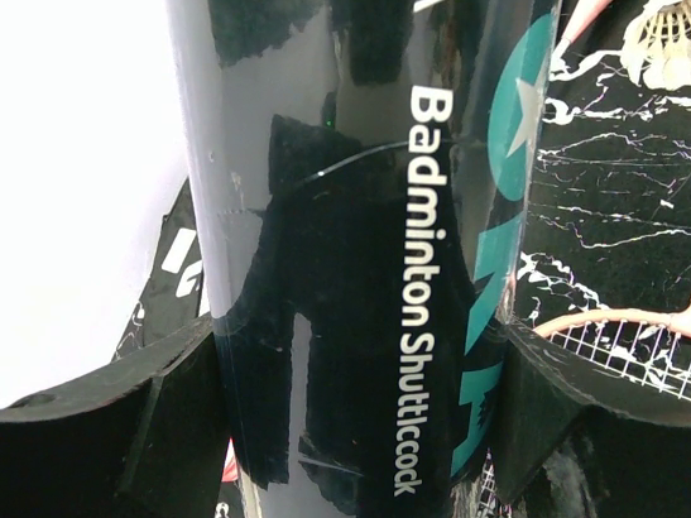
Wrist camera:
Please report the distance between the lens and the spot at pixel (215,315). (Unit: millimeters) 102
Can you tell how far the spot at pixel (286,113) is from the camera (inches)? 2.9
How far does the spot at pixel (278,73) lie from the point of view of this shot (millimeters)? 71
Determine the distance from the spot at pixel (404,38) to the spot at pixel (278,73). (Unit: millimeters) 19
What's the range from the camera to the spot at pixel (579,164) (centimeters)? 34.8
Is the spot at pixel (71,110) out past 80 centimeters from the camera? no
